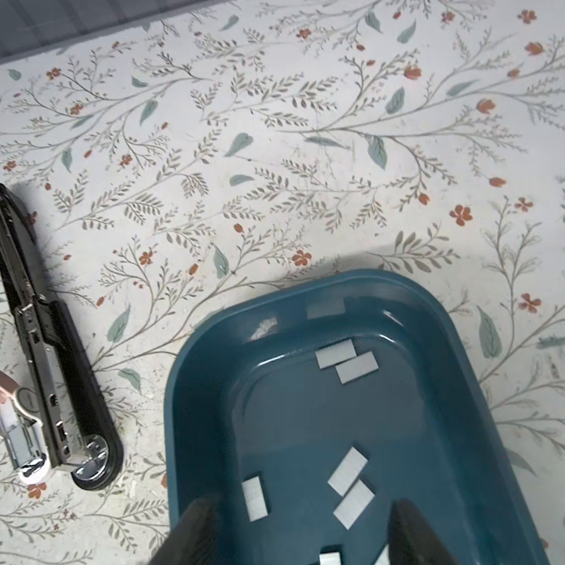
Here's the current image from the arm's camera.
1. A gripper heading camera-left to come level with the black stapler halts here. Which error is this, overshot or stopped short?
Stopped short.
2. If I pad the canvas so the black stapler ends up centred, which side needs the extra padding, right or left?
Left.
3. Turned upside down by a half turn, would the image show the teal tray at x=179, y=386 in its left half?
No.
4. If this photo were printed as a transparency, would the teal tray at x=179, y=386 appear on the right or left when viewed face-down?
Right.
